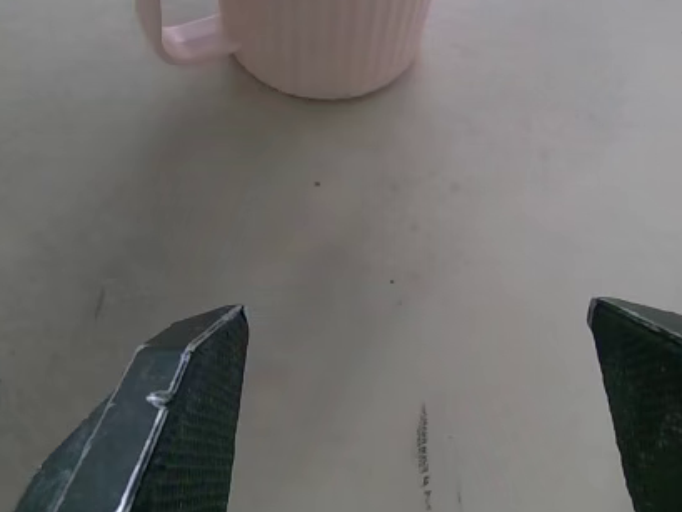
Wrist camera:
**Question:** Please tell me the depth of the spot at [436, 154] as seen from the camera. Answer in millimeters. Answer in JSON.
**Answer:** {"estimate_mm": 210}

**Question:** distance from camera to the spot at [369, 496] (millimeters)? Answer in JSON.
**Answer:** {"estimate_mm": 161}

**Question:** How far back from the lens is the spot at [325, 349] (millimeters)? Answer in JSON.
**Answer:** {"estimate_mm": 178}

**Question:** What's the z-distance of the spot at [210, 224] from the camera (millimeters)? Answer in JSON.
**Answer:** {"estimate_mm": 195}

